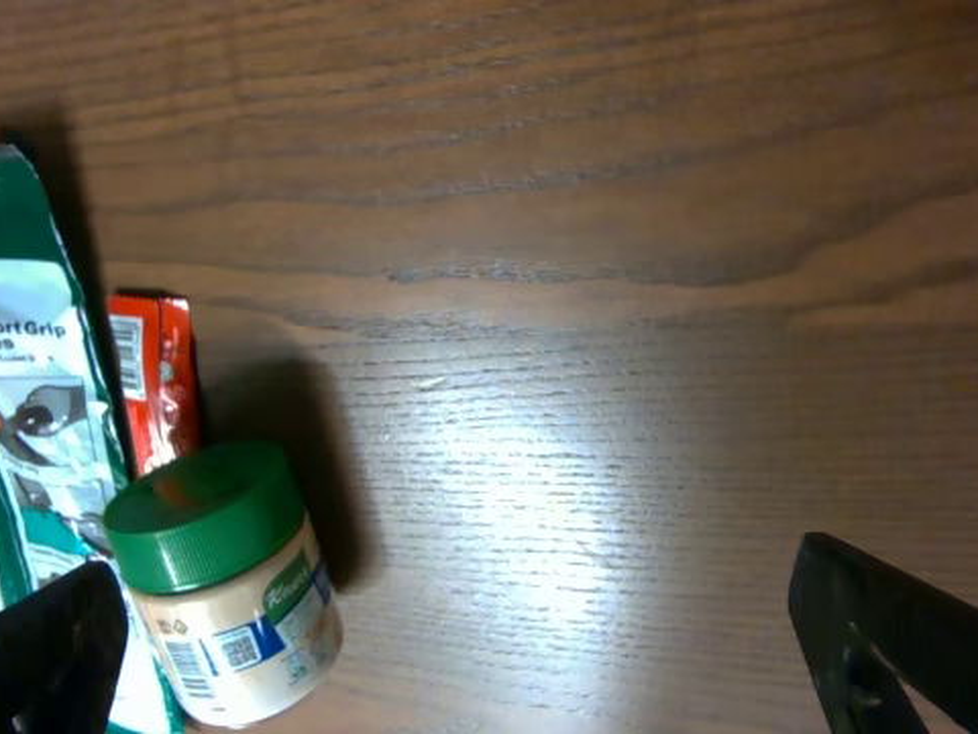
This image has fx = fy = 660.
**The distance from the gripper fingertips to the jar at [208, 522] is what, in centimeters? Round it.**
14

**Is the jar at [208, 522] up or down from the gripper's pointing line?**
down

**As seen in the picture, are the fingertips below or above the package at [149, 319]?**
below

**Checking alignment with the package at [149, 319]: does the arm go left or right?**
left

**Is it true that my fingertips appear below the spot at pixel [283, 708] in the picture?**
no

